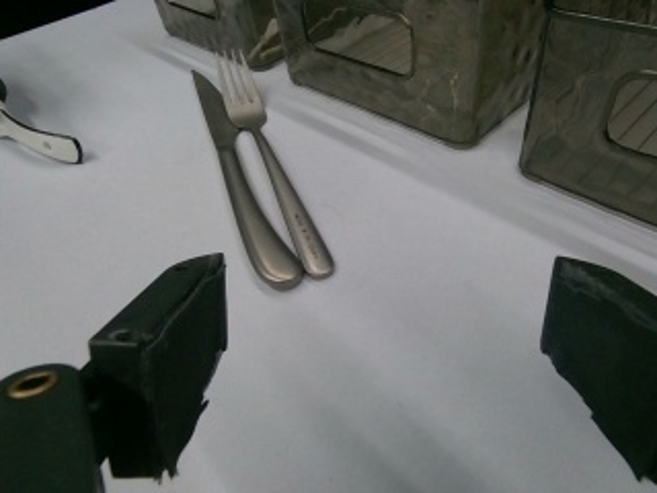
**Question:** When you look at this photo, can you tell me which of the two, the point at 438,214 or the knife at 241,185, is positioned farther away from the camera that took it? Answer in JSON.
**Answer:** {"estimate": "knife at 241,185"}

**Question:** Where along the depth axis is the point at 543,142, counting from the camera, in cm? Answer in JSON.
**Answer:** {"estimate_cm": 19.4}

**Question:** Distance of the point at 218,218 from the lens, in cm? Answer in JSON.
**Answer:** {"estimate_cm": 22.3}

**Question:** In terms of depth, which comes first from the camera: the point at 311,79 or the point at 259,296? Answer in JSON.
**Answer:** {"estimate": "point at 259,296"}

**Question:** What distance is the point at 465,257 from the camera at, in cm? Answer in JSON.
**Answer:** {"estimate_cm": 18.0}

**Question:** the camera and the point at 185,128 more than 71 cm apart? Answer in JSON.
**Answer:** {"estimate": false}

